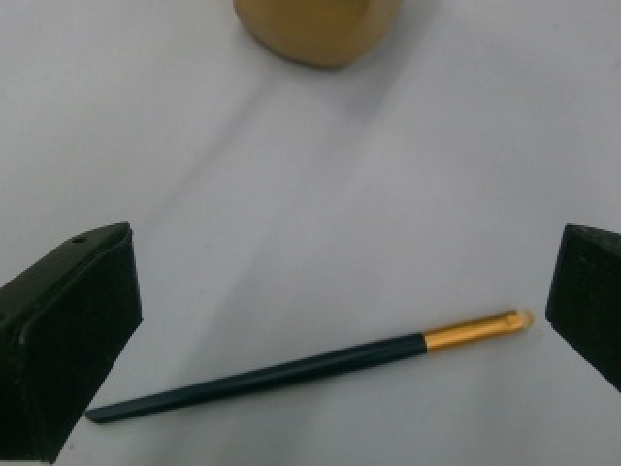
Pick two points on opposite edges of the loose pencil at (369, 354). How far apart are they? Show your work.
True size ≈ 15.0 cm
Endpoints: (90, 419), (533, 317)
Size in pixels = √((533 − 90)² + (419 − 317)²) = 455 px
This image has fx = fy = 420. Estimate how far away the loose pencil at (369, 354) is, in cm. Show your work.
Depth = focal length × true size / size in pixels = 420 × 15.0 / 455 = 13.8 cm
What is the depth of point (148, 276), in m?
0.151
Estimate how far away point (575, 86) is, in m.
0.188
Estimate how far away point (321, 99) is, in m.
0.181
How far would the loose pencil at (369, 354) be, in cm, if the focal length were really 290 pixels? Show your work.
Depth = focal length × true size / size in pixels = 290 × 15.0 / 455 = 9.6 cm
